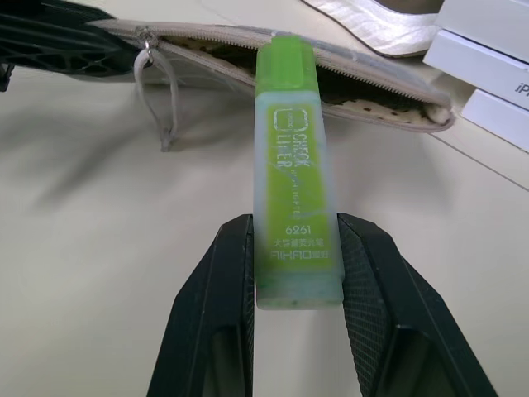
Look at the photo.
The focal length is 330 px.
(1) What's the light-green highlighter seen at (292,166)'s width? Report lengths in cm.
Solution: 2.2
(2) The light-green highlighter seen at (292,166) — depth? Report lengths in cm.
Solution: 9.8
